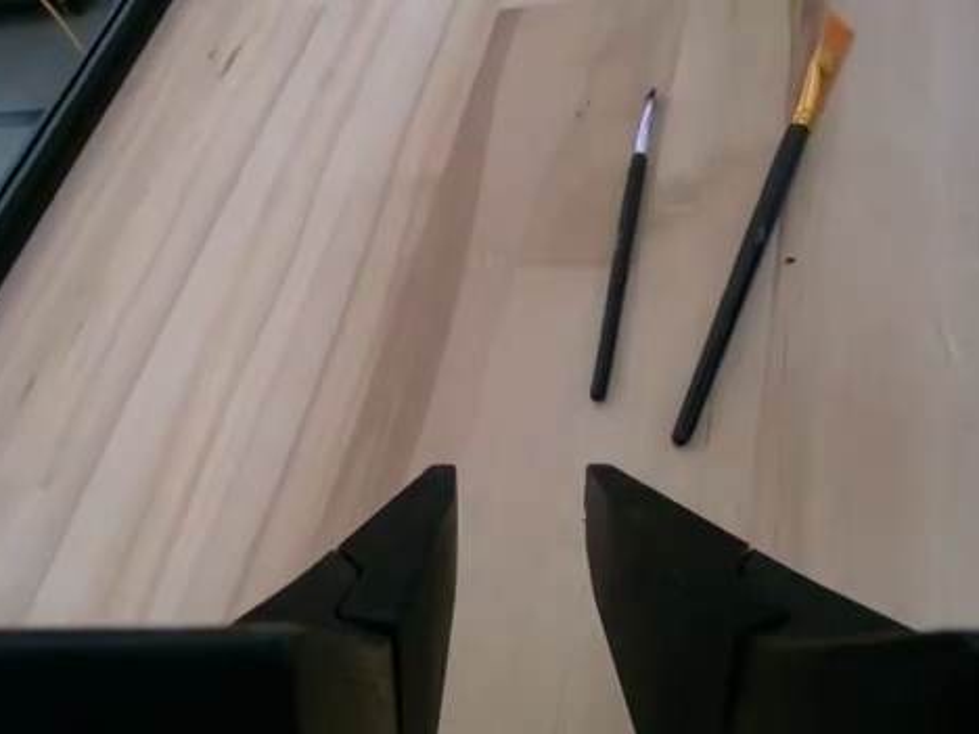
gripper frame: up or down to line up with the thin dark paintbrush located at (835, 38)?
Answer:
up
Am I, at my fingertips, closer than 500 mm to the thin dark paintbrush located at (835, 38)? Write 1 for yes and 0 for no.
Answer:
1
